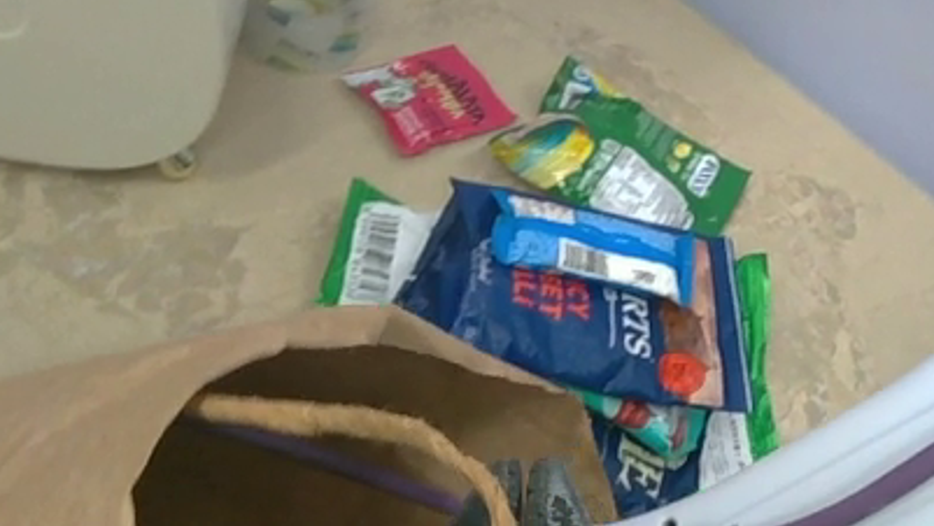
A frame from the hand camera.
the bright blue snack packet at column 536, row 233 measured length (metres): 0.126
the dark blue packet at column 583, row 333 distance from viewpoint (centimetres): 51.2
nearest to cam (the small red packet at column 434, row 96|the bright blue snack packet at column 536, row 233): bright blue snack packet
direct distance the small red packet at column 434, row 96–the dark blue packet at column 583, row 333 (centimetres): 26.1
